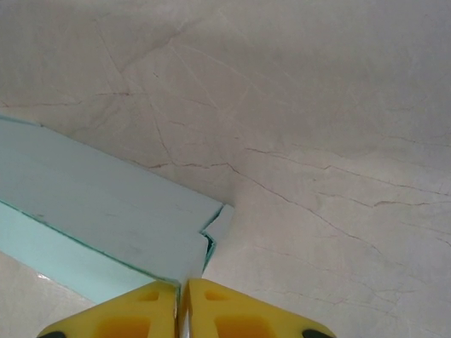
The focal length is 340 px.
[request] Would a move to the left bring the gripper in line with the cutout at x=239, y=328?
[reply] No.
